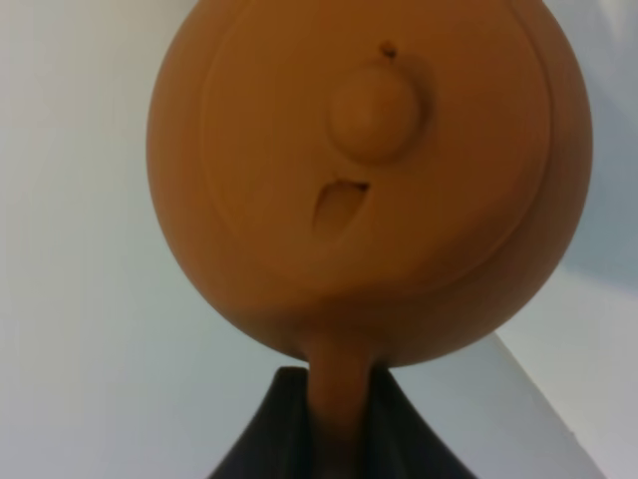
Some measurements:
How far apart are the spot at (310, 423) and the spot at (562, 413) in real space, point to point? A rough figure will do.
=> 24 cm
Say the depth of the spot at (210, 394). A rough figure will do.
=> 31 cm
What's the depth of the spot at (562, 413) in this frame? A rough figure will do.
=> 30 cm
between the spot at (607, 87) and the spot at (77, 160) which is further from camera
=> the spot at (77, 160)
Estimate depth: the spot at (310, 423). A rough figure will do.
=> 10 cm
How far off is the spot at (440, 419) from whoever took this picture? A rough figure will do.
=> 34 cm
